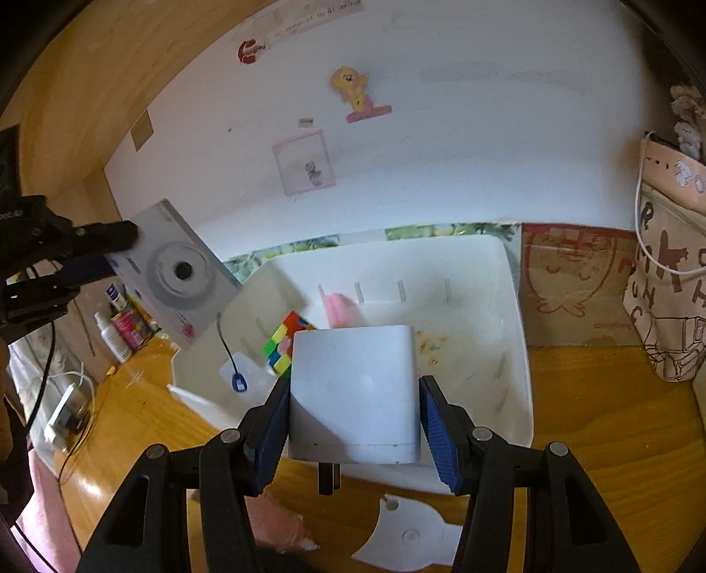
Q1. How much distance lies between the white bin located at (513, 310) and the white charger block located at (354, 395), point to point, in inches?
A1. 5 in.

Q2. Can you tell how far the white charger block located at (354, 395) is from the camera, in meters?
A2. 0.10 m.

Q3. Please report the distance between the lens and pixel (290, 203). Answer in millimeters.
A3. 325 mm.

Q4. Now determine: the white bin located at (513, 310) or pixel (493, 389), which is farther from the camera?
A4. Pixel (493, 389).

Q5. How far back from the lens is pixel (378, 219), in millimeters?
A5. 303 mm.

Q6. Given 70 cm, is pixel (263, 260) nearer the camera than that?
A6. Yes.

